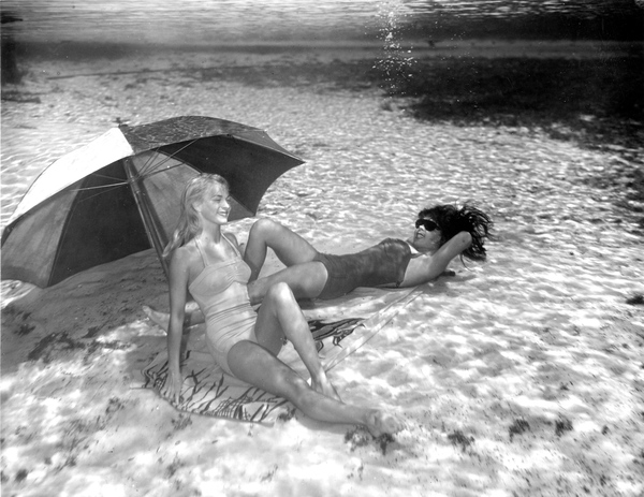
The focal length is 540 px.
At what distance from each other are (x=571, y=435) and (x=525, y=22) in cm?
1289

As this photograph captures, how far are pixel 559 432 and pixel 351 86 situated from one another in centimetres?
868

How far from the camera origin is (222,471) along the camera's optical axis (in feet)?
8.24

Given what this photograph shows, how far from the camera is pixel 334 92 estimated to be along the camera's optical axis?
32.8 feet

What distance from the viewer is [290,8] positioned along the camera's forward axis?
1294 cm

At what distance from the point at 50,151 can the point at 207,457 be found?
5755mm

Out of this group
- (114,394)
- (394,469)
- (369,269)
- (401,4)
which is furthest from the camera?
(401,4)

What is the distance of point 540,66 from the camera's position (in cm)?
1123

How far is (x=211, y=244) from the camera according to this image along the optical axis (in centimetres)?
300

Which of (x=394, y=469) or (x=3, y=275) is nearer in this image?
(x=394, y=469)

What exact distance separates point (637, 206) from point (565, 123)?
287cm

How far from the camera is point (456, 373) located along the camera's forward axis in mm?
3133

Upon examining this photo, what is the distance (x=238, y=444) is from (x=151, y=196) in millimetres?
1912

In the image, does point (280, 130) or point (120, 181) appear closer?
point (120, 181)

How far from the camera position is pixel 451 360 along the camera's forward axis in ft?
10.6

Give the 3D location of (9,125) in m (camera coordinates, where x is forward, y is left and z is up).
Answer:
(8.35, 4.88, 1.92)

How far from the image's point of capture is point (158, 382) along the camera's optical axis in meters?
3.04

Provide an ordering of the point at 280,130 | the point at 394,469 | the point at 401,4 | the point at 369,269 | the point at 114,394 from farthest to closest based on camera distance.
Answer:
the point at 401,4, the point at 280,130, the point at 369,269, the point at 114,394, the point at 394,469

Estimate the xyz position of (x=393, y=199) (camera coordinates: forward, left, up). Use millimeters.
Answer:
(5598, -746, 516)

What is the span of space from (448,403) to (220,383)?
48.8 inches

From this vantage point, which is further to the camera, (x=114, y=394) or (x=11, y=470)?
(x=114, y=394)

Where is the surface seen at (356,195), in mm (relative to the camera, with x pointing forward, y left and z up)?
(5707, -372, 560)

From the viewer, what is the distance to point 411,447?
2.60 m
